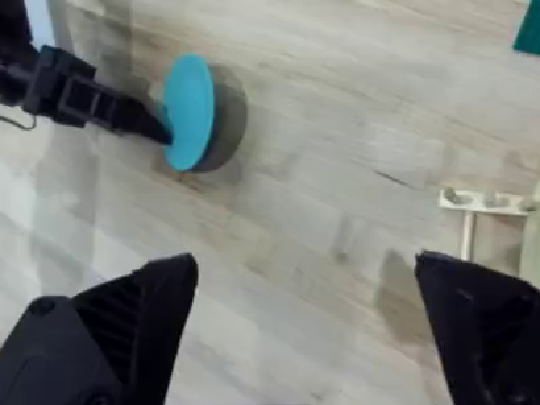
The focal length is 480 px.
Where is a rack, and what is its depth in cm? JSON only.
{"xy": [482, 202], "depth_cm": 38.2}
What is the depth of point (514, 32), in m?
0.393
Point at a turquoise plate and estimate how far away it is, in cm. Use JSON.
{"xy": [189, 112], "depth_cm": 48.2}
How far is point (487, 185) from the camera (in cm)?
39.5
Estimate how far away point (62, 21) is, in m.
0.479
